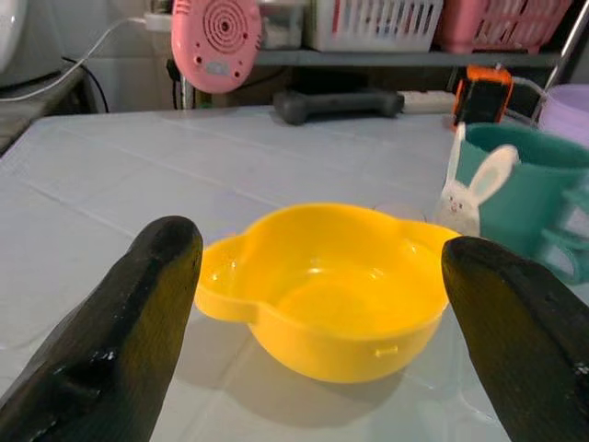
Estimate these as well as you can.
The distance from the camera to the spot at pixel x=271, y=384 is 18.9 centimetres.
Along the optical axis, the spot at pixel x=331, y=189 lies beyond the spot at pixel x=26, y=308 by 15.2 centimetres.
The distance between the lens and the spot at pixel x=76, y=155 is 42.6 centimetres.
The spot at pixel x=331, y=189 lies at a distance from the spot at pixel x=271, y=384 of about 22.4 centimetres.
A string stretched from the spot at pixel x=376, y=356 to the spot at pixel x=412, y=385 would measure 5.4 centimetres.
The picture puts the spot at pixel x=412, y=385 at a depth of 19.3 centimetres.
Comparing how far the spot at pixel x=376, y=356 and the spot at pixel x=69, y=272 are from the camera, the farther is the spot at pixel x=69, y=272.
